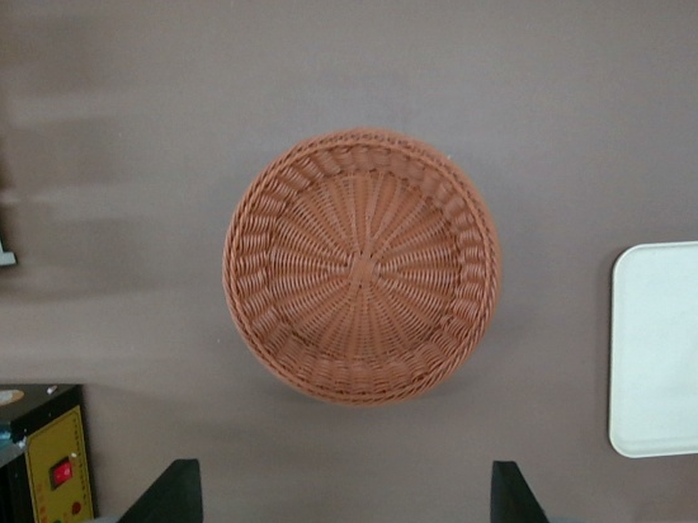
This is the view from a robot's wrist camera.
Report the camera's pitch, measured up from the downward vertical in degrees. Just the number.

6

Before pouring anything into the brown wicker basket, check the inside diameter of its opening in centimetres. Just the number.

27.4

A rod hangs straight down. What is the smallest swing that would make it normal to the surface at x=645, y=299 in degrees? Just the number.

0

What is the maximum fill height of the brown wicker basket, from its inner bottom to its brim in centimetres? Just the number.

4.7

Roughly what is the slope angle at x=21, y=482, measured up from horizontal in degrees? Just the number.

84

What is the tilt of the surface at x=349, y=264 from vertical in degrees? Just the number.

88

